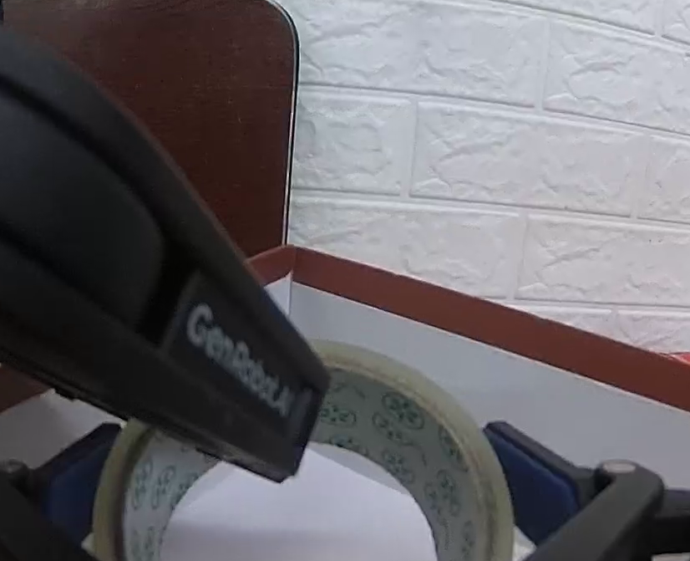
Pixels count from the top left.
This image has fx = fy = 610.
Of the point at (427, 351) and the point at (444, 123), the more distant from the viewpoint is the point at (444, 123).
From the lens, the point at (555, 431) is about 21 cm away.
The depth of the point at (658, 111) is 43 cm.
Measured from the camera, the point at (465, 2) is 40 cm away.
